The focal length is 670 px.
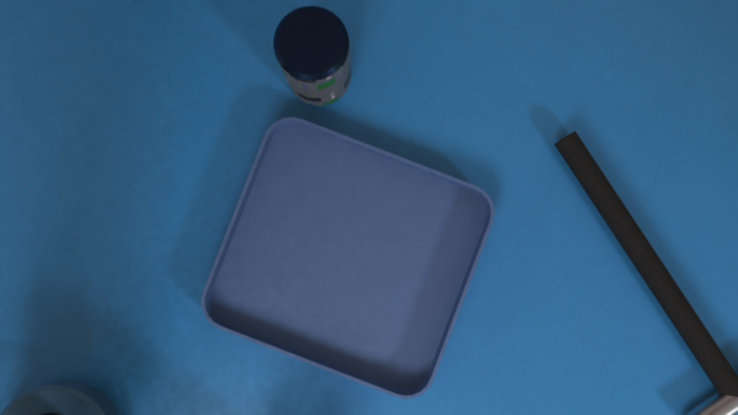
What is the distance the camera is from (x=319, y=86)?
613 millimetres

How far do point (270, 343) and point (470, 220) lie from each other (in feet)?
0.784

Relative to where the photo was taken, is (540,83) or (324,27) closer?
(324,27)

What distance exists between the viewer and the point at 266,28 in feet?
2.319

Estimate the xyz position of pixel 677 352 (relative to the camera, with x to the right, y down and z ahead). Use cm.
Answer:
(31.9, 14.9, 69.7)

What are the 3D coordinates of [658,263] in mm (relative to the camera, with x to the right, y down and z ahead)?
(290, 57, 676)

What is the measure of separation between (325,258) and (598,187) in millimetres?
285

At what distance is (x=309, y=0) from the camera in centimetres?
70.8

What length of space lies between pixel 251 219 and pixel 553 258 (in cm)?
31.6

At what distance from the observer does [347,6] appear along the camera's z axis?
70.9 centimetres

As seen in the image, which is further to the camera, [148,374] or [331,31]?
[148,374]

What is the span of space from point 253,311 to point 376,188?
179mm

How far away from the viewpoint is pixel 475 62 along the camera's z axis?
0.707 meters

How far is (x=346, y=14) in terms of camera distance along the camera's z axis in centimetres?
70.8

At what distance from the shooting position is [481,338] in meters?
0.695

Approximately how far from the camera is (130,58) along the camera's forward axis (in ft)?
2.310

